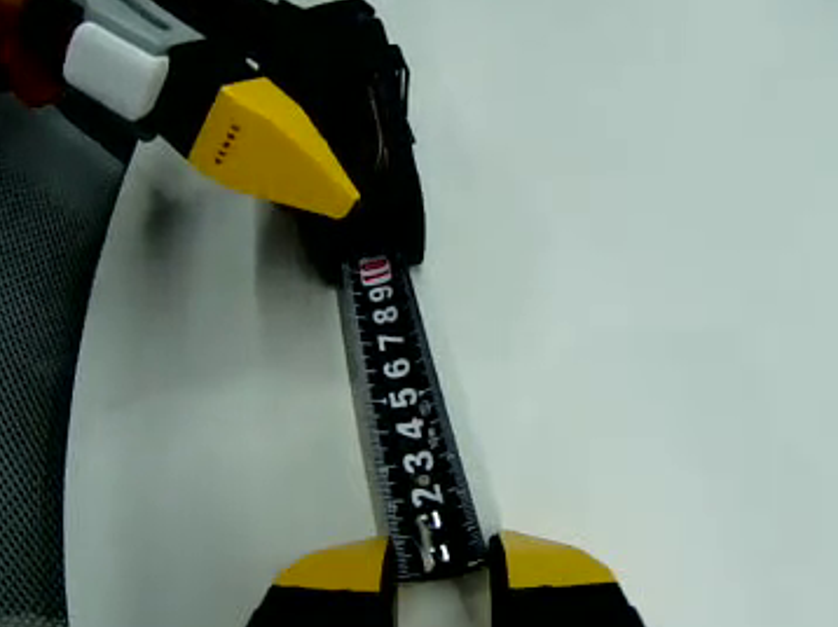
Query: Width across the tape measure, please.
Result: 2.4 centimetres
Query: The tape measure is how far from the camera?
Result: 12.3 centimetres
